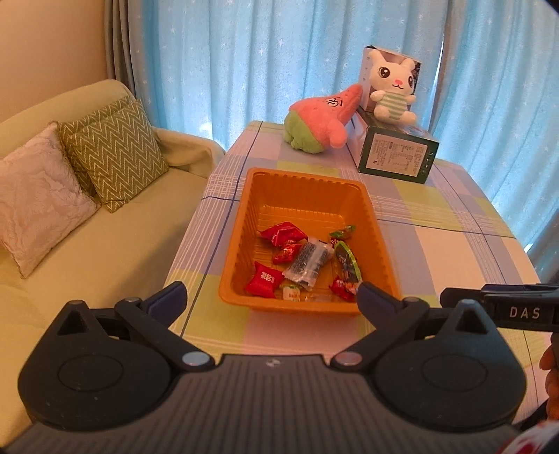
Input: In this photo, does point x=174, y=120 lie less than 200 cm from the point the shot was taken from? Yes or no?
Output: yes
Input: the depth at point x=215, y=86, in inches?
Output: It's 41.3 in away.
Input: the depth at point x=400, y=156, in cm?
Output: 58.7 cm or so.
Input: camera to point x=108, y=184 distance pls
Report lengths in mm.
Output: It's about 895 mm away.
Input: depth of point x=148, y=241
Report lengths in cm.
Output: Approximately 84.2 cm.
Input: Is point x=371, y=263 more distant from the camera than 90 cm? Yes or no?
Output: no
